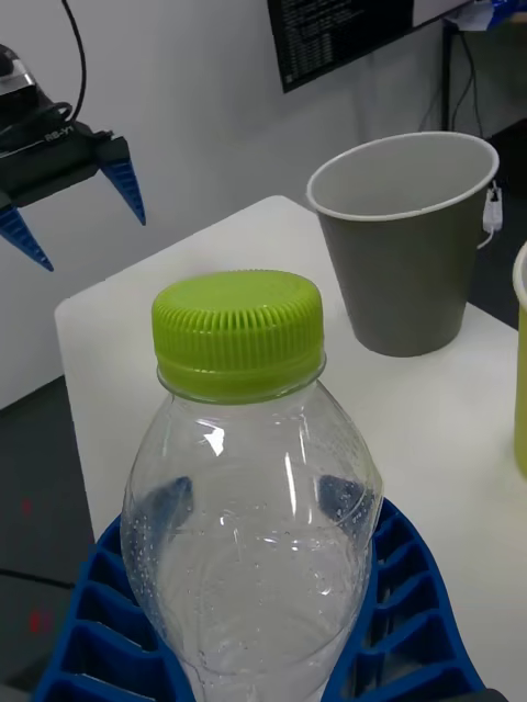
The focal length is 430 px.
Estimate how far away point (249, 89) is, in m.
1.716
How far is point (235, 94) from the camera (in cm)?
170.2
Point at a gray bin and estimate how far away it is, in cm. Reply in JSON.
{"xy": [401, 237], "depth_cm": 43.9}
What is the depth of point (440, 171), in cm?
54.8
